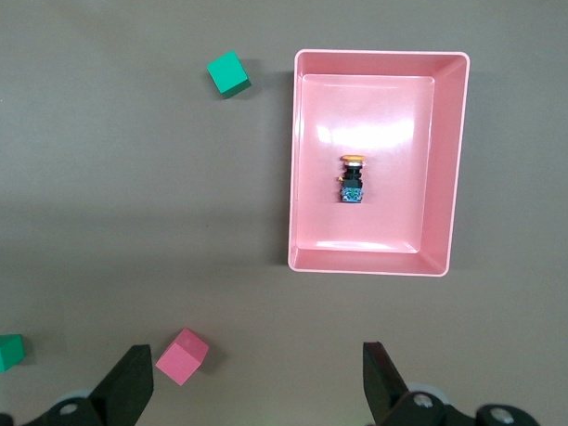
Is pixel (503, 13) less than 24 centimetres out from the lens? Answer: No
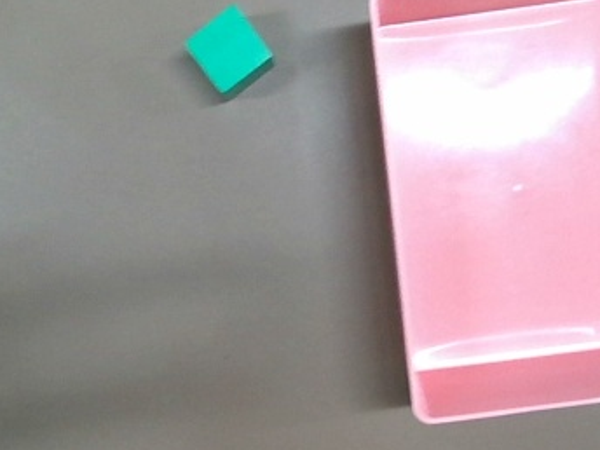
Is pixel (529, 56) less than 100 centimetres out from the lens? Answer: Yes
